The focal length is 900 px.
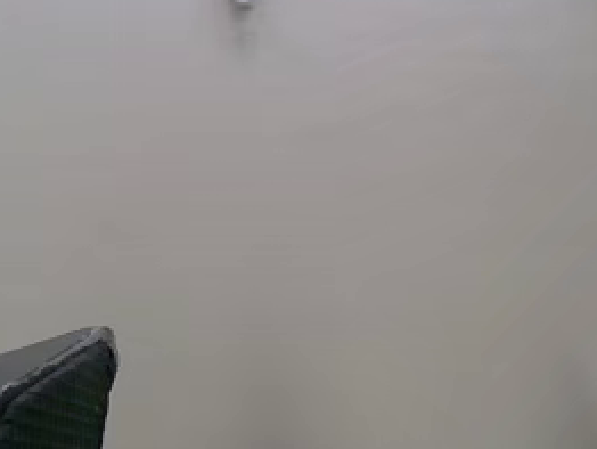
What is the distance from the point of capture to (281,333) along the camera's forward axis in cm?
14.8

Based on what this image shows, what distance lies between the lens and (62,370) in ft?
0.280

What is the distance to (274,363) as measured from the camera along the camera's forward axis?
14.4 cm

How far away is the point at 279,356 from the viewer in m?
0.145

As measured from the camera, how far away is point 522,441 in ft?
0.439
